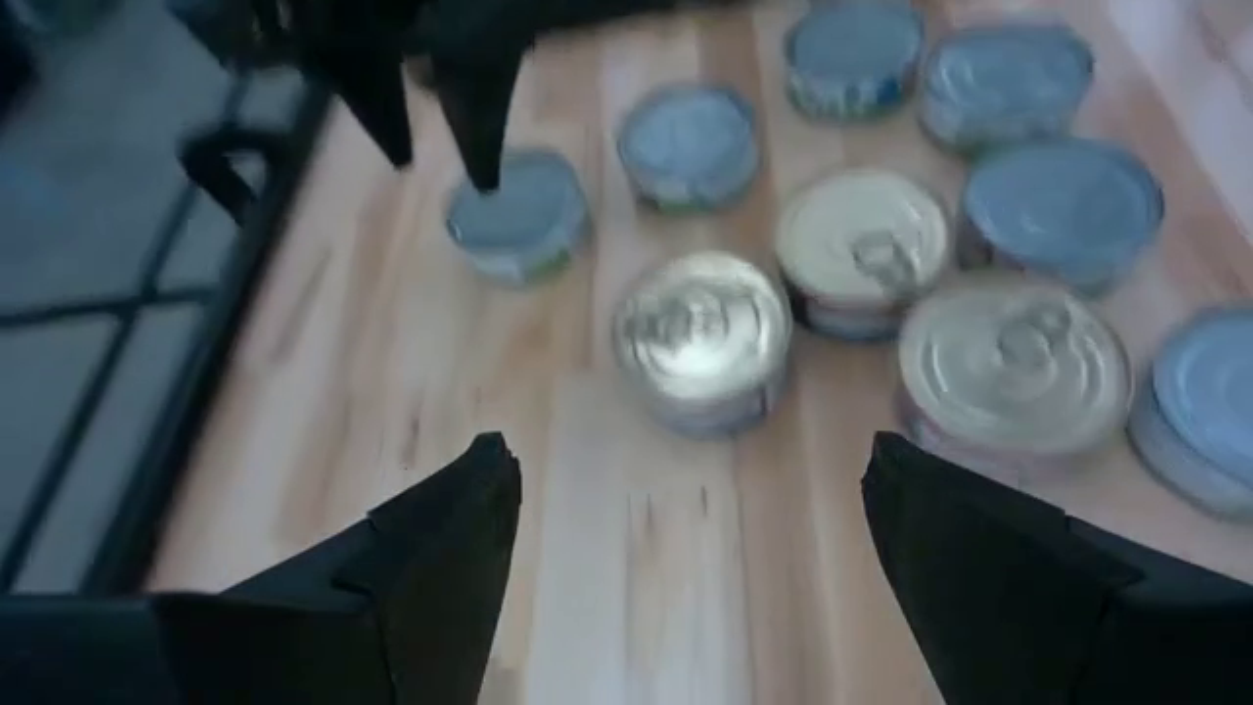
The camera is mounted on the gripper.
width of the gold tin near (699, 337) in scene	80 millimetres
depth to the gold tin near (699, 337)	300 millimetres
